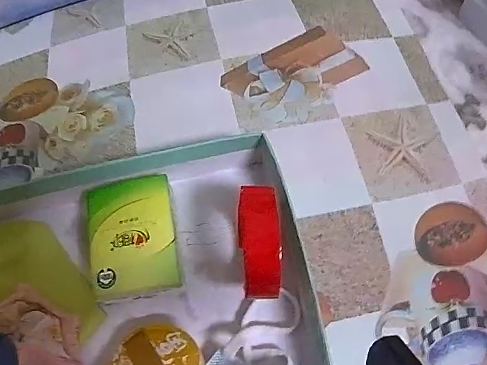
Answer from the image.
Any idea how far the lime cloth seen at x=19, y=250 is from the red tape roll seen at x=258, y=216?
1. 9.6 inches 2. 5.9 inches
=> 2.
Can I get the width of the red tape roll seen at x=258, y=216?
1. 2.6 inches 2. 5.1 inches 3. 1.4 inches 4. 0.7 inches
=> 4.
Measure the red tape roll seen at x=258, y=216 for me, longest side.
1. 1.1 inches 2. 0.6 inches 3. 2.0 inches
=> 3.
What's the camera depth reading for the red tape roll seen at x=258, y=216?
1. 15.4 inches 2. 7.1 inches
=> 2.
